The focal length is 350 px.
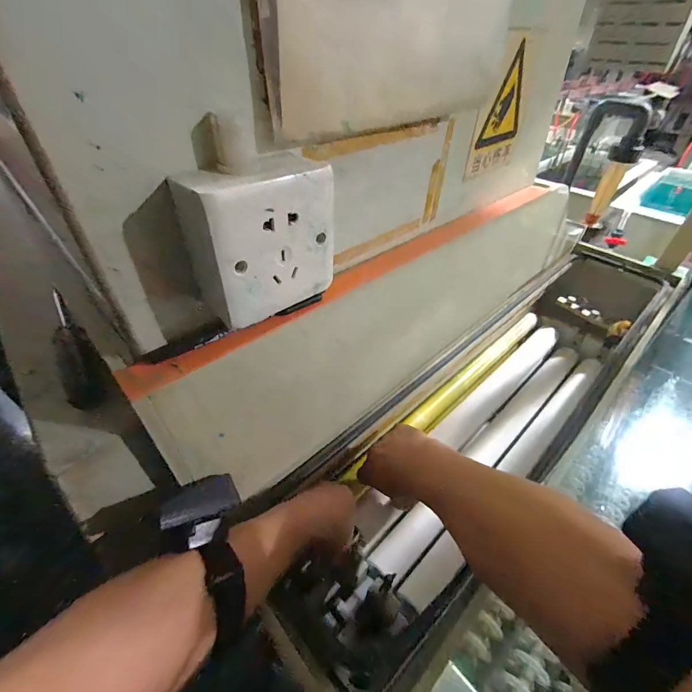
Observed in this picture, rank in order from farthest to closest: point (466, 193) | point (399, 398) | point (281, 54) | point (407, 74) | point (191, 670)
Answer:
point (399, 398) > point (466, 193) > point (407, 74) > point (191, 670) > point (281, 54)

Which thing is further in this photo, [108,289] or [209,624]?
[209,624]

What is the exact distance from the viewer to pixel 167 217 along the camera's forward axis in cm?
20.1

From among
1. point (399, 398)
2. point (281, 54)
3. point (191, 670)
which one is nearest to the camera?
point (281, 54)

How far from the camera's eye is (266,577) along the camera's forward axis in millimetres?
269

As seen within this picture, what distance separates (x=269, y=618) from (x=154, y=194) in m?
0.309

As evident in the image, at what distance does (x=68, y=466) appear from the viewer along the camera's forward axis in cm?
22.4

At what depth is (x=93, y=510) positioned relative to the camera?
0.260 m

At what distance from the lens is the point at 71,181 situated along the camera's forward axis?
0.160 metres

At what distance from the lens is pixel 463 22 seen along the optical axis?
9.89 inches

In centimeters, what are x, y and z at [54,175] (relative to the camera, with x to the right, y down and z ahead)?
(-13.3, -7.8, 15.9)

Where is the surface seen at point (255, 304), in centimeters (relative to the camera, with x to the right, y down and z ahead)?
(-5.8, -2.6, 22.1)

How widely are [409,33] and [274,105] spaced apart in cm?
11.4

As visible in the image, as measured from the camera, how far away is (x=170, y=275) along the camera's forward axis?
22.0 cm

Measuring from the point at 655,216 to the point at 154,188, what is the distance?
2373mm

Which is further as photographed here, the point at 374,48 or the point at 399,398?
the point at 399,398

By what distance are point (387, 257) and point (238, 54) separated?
0.702 feet

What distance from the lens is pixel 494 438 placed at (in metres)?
0.654

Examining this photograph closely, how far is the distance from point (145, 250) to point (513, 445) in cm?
66.5

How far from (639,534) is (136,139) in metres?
0.320

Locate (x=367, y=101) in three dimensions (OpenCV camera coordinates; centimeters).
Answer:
(1.4, -16.7, 23.7)

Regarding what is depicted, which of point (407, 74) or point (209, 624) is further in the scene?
point (407, 74)

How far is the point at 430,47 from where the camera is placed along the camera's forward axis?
0.248m
